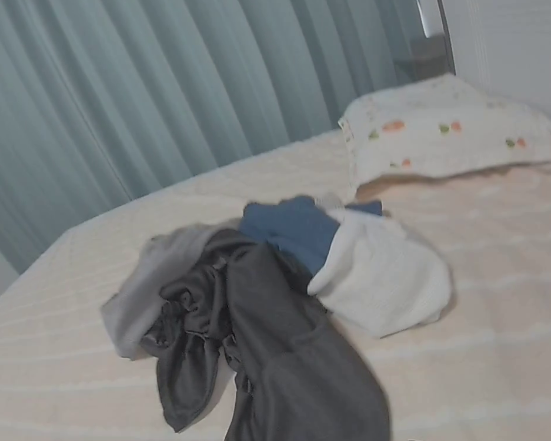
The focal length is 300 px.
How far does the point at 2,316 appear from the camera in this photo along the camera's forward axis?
2.612 feet

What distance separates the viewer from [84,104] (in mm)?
1497

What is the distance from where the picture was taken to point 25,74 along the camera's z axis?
55.53 inches

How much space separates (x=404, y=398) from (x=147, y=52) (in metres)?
1.663

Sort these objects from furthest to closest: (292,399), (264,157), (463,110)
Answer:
(264,157) > (463,110) > (292,399)

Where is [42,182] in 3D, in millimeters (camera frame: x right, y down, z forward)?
(-1539, -334, 1750)

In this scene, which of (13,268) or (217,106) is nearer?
(217,106)

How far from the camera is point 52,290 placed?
2.558 feet

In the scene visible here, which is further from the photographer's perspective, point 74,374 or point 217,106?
point 217,106

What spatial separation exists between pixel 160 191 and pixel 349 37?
1.081 m

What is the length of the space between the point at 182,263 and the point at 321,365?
8.85 inches

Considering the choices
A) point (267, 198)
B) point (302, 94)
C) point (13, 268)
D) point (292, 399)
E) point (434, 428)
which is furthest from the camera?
point (13, 268)

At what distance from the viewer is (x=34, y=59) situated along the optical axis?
1.372 metres

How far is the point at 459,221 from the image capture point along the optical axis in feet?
1.393

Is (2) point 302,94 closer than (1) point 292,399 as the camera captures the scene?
No

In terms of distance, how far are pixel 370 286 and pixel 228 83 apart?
54.05 inches

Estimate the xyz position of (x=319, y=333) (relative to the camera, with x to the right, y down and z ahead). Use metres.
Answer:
(0.045, 0.110, 0.285)

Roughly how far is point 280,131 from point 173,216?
0.809 metres

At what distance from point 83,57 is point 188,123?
677 mm

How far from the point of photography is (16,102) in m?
1.490

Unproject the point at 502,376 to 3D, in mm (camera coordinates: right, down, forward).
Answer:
(202, 121, 206)

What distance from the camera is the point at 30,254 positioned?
6.826 feet

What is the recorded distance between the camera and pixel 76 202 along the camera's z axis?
1.798m
